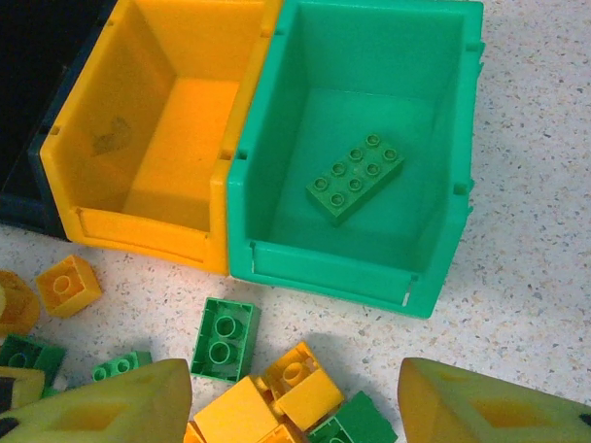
1. Looking through the gripper camera, what's the vertical distance between the gripper's aim line and the yellow bin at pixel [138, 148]?
0.1 inches up
2. pointing line of jaws within 1 inch of the green brick at pixel [357, 177]
(yes/no)
no
3. What's the left-right separation from the fingertips to the yellow brick at pixel [69, 287]?
6.1 inches left
4. Relative to my gripper, is the yellow bin on the left or the right?
left
5. Along the gripper's forward direction, how far do the fingertips have left to the green brick at pixel [357, 177]?
7.0 inches
